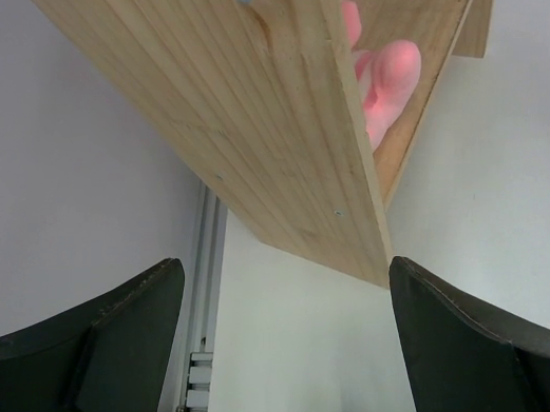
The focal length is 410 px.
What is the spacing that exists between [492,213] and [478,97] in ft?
0.60

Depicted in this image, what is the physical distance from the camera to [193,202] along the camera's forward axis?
2.255 feet

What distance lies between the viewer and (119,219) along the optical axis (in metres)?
0.52

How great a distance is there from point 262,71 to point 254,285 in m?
0.40

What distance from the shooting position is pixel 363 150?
0.806 feet

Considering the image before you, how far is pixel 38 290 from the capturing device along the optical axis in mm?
398

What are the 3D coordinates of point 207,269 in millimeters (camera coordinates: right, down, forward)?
(-103, 97, 632)

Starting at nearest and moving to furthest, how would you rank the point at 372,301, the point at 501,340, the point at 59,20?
the point at 501,340 → the point at 59,20 → the point at 372,301

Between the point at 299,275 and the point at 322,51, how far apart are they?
412 mm

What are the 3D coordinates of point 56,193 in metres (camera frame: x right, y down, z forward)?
(-0.227, -0.013, 0.429)

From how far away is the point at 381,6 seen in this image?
16.95 inches

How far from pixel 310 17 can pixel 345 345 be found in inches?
16.60

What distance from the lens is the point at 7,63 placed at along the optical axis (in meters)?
0.39

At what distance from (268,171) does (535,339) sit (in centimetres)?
27.1

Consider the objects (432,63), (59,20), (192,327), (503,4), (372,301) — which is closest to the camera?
(59,20)

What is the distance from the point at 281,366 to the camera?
1.678 ft

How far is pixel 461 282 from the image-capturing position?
19.22 inches

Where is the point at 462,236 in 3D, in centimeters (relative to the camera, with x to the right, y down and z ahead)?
(23.6, 3.9, 51.1)

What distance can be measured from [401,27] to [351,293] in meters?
0.31

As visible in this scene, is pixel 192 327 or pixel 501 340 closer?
pixel 501 340

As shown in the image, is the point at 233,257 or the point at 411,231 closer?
the point at 411,231

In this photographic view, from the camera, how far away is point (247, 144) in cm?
30.3

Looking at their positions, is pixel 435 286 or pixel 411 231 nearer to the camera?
pixel 435 286
